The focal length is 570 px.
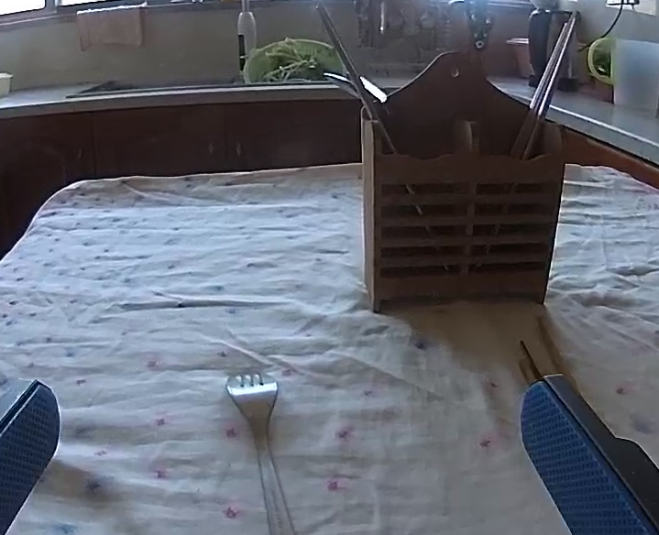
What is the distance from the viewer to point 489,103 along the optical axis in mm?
427

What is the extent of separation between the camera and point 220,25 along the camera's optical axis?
1743 mm

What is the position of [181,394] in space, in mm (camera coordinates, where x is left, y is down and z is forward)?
(86, 75, 318)

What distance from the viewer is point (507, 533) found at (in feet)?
0.738

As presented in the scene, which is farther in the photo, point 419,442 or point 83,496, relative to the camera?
point 419,442

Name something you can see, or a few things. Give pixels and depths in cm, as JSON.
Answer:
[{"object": "floral cloth", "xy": [148, 312], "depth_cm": 40.6}, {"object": "slatted wooden utensil caddy", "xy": [462, 227], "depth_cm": 40.2}]

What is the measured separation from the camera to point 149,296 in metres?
0.429

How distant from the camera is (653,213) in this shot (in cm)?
61.0

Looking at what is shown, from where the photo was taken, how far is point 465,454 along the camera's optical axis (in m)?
0.276

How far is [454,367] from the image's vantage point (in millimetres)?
349

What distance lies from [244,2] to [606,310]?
1.571m

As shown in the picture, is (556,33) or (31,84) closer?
(556,33)

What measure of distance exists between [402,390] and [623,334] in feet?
0.593

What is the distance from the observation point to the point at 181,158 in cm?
138.3

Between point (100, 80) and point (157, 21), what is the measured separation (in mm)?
285

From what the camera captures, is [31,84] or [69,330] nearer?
[69,330]

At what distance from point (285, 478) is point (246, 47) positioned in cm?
163.1

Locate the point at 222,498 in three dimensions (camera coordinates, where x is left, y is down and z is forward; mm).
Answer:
(48, 109, 246)
